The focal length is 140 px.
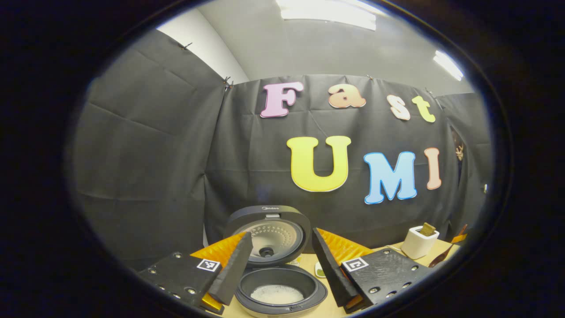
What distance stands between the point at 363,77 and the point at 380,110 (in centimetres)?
41.7

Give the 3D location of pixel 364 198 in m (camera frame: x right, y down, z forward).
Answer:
(0.430, 0.228, 0.629)

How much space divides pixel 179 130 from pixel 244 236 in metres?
0.828

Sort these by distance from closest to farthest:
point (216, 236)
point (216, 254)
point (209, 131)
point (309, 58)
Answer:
point (216, 254), point (216, 236), point (209, 131), point (309, 58)

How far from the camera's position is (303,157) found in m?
0.739

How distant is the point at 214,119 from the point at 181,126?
0.309 metres

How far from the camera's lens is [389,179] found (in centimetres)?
60.7

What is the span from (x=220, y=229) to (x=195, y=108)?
0.922m

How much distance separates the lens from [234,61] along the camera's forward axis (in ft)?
5.797

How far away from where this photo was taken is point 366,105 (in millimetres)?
745

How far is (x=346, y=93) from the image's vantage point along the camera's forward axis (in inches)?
31.46

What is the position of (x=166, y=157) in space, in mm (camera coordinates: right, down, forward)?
(-627, -24, 570)

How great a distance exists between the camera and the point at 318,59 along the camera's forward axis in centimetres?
178.4

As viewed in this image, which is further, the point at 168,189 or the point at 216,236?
the point at 216,236

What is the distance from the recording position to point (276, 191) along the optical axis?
72.7 cm

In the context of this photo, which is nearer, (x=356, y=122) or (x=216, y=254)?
(x=216, y=254)

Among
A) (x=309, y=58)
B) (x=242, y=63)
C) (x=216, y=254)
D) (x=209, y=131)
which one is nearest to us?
(x=216, y=254)

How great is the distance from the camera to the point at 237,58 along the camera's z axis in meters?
1.882

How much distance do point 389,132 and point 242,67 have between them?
9.418 ft

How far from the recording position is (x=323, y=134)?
76.2cm

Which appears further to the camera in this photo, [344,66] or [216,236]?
[344,66]

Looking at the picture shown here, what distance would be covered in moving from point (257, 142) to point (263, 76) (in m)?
2.551

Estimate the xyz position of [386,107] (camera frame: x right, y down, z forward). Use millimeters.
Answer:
(717, -417, 709)
